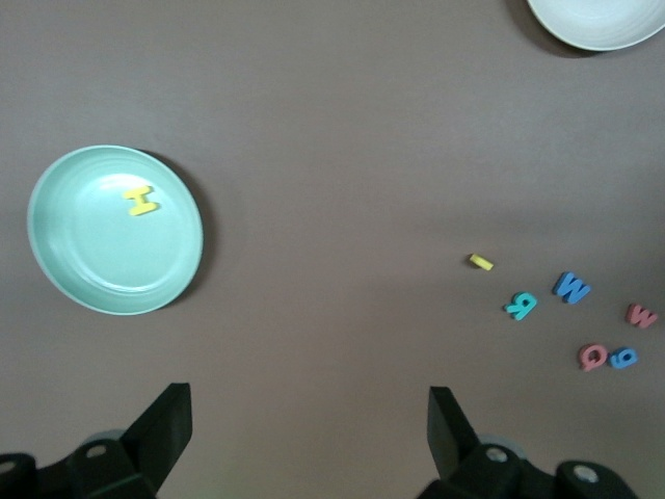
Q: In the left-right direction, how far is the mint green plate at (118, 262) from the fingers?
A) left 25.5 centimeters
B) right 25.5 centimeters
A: A
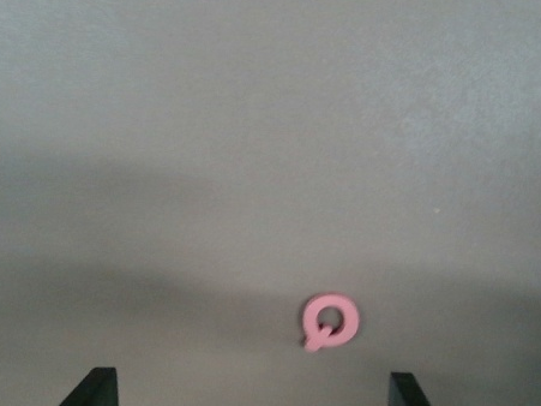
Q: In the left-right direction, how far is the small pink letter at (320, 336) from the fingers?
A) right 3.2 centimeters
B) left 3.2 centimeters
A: A
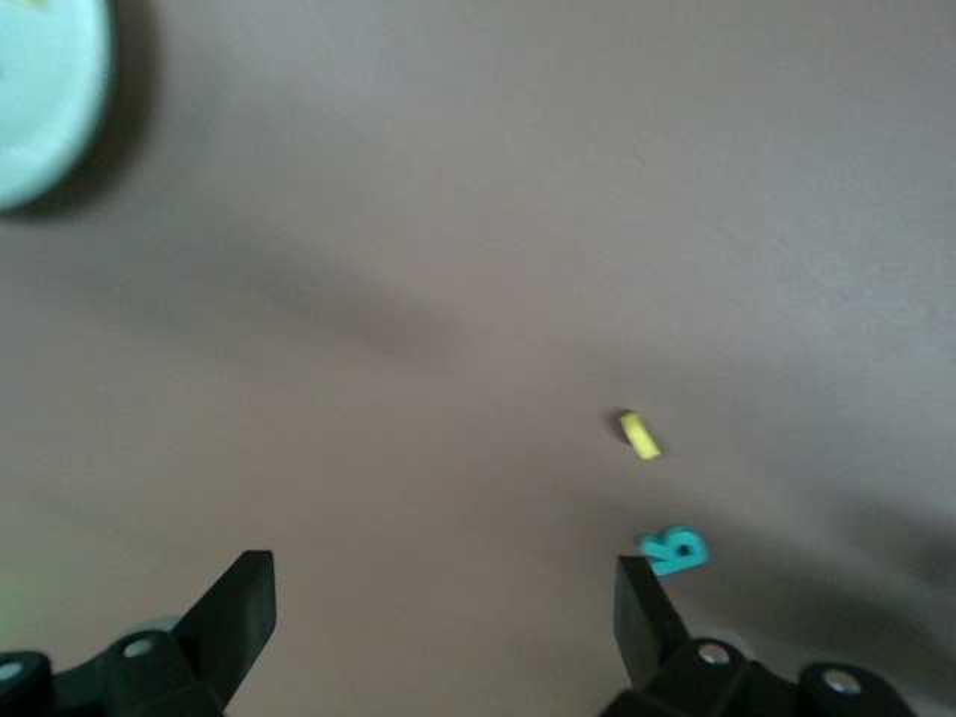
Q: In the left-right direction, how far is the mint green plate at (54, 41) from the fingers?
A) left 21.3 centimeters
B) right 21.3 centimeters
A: A
